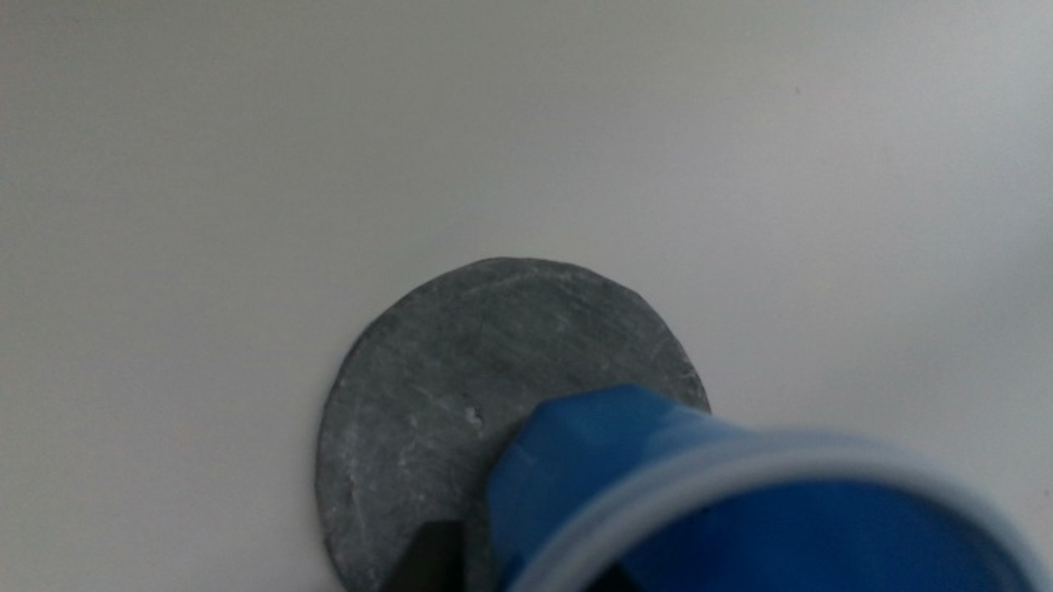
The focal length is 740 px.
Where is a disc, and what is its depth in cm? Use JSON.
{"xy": [461, 379], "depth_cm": 17.5}
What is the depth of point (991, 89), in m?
0.21
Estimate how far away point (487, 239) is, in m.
0.17
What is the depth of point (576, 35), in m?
0.18
